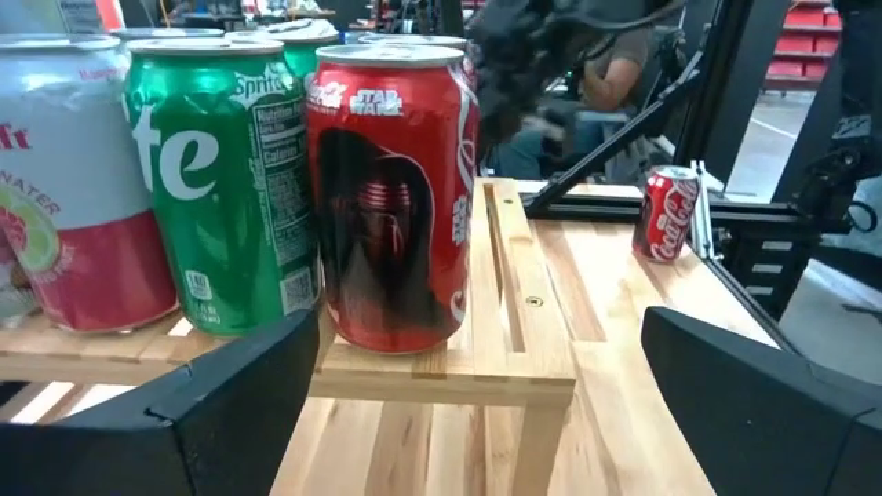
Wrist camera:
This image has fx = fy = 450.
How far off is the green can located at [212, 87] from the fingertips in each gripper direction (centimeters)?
8.7 left, 5.7 up, 6.1 forward
